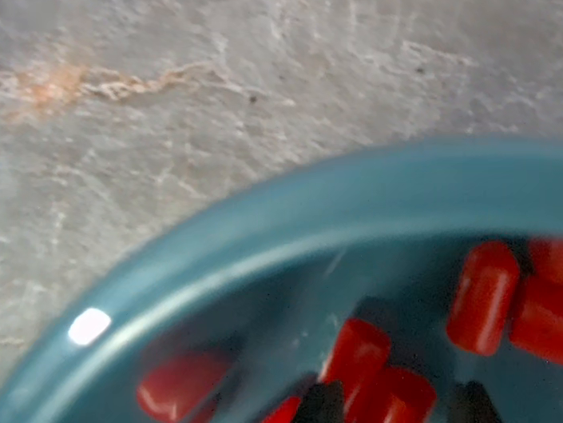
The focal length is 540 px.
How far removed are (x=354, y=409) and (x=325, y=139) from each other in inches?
1.80

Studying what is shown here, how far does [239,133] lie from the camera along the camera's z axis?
0.356 ft

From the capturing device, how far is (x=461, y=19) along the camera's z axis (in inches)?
3.56

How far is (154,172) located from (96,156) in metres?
0.013

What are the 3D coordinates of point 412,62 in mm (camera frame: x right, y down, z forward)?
(25, -26, 95)

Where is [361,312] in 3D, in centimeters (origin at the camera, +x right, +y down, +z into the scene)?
(1.6, 1.7, 10.4)

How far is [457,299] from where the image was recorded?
0.307ft

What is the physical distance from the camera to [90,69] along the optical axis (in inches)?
4.56

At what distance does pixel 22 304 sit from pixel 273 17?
79mm

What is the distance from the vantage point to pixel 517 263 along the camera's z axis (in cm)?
9.2

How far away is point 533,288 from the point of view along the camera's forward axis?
88 millimetres

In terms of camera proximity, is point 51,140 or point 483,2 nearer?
point 483,2

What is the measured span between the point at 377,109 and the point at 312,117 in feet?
0.042

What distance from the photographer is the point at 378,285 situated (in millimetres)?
102

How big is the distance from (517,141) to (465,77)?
1.5 cm

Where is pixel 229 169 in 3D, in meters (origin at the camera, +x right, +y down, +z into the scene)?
(-0.009, -0.008, 0.111)

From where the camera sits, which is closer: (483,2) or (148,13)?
(483,2)

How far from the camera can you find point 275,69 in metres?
0.104

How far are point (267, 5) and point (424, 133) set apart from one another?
0.038m

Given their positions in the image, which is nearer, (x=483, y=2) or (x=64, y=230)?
(x=483, y=2)

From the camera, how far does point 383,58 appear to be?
97 mm
